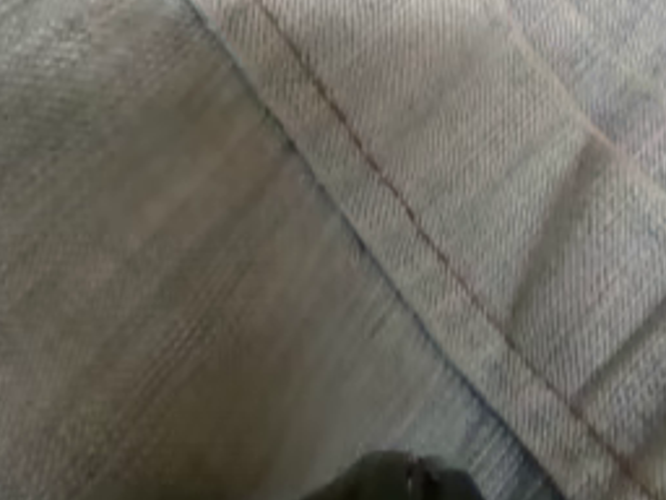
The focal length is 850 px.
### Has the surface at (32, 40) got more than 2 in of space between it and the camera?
yep

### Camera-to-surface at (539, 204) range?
Somewhere near 5.8 in.

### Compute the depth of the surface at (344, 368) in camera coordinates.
Looks like 5.5 in.

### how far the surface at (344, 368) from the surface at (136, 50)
approx 2.6 in

